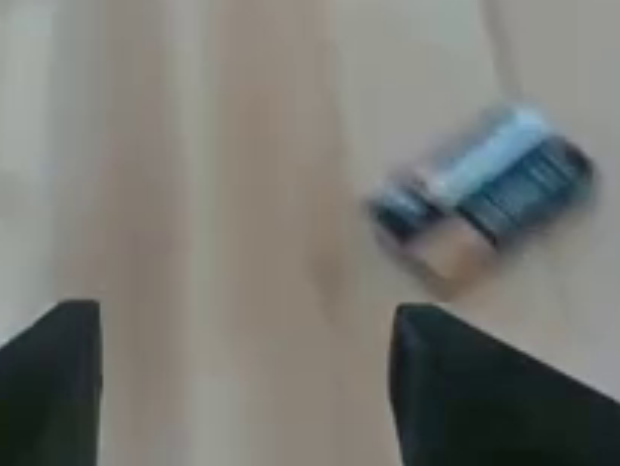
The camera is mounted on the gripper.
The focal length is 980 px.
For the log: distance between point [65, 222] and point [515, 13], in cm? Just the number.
13.7
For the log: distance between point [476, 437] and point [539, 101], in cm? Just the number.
19.1
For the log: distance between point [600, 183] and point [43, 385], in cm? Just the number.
19.9
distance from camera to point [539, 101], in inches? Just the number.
10.5
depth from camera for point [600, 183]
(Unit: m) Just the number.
0.255
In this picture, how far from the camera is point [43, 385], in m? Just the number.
0.080
